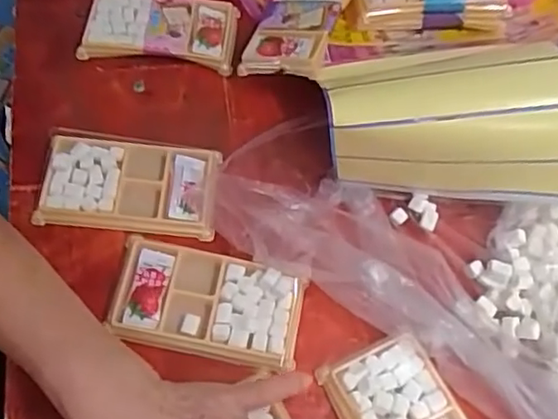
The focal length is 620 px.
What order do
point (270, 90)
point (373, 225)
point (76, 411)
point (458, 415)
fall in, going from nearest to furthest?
point (76, 411) → point (458, 415) → point (373, 225) → point (270, 90)

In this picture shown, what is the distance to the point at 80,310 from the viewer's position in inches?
15.21

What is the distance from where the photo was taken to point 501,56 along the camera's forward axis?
0.47 meters

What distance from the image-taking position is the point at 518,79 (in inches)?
18.04

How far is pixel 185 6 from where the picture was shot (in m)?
0.58

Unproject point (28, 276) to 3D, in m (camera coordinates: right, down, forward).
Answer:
(-0.156, 0.042, 0.381)

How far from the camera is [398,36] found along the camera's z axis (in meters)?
0.58

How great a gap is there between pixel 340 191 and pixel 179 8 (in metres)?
0.23

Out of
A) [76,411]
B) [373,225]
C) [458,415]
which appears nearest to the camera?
[76,411]

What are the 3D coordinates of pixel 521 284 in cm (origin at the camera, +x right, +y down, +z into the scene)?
(18.1, 5.6, 47.8)

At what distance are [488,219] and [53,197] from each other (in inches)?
13.52

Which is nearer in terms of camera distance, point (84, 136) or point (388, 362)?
point (388, 362)

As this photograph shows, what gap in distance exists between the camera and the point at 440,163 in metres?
0.46

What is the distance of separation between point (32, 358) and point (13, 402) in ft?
0.27

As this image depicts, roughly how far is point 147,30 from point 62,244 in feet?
0.70

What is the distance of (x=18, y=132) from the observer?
51.4 centimetres

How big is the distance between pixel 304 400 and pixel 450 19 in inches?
14.41

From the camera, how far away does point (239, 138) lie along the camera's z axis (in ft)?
1.77

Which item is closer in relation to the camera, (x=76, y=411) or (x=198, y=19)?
(x=76, y=411)

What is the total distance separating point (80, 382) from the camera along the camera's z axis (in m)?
0.35

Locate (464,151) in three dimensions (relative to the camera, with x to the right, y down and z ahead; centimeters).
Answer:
(13.1, -4.1, 44.9)

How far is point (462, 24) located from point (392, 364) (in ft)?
1.06

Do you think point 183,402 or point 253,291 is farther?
point 253,291
